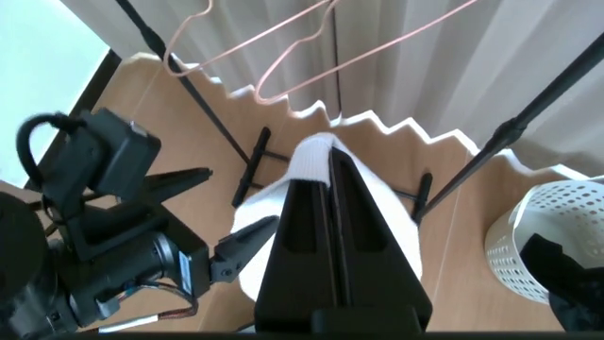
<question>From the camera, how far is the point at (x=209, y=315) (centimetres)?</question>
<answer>125.4</answer>
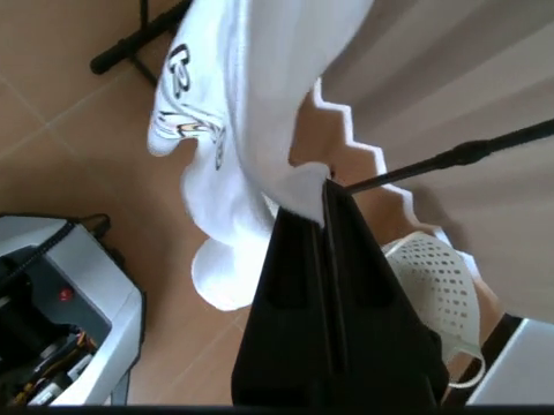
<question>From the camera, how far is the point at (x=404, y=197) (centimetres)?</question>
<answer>146.5</answer>
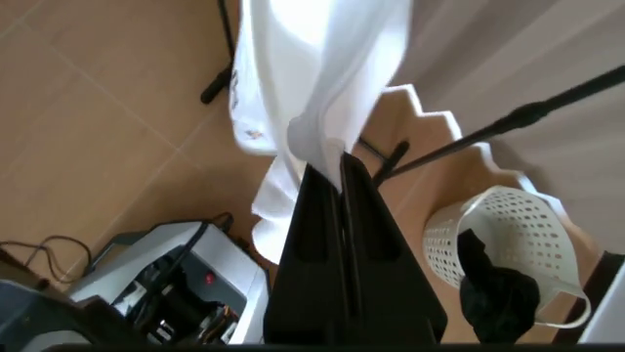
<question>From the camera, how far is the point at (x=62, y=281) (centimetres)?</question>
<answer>112.8</answer>
